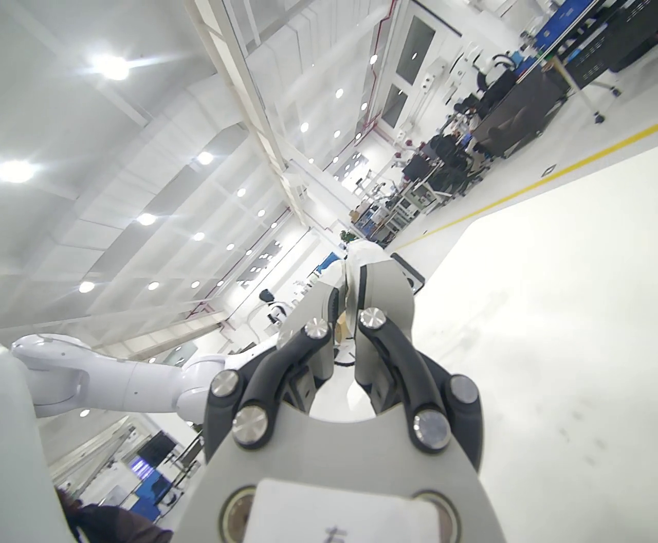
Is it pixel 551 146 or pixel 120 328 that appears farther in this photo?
pixel 120 328

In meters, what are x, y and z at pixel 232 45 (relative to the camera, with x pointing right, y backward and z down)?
(-1.119, -2.542, -2.303)

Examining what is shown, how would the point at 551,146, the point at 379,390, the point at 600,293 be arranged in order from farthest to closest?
1. the point at 551,146
2. the point at 600,293
3. the point at 379,390

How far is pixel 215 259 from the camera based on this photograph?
5.778 meters

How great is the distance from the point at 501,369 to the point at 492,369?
13mm

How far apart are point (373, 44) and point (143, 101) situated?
436.1cm

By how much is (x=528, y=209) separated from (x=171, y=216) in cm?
464.2

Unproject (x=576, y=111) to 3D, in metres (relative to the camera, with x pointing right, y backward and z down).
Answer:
(2.561, -2.456, -1.549)

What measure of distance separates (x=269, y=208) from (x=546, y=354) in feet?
20.644

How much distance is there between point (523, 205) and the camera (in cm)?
52.2

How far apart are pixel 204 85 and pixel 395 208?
4146 millimetres

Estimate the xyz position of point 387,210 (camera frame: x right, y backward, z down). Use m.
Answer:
(1.232, -5.695, -1.091)

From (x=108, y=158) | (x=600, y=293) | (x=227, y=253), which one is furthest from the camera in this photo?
(x=227, y=253)

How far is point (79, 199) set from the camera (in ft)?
8.852

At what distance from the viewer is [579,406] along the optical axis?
18.3cm

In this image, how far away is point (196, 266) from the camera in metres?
5.405

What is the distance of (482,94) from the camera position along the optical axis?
307.2cm

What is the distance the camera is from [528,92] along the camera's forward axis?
2.751 m

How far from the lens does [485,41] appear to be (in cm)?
376.8

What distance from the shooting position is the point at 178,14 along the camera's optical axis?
228.5cm

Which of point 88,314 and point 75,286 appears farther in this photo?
point 88,314

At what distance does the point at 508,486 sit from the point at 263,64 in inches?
167.63

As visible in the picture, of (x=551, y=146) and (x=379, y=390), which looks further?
(x=551, y=146)
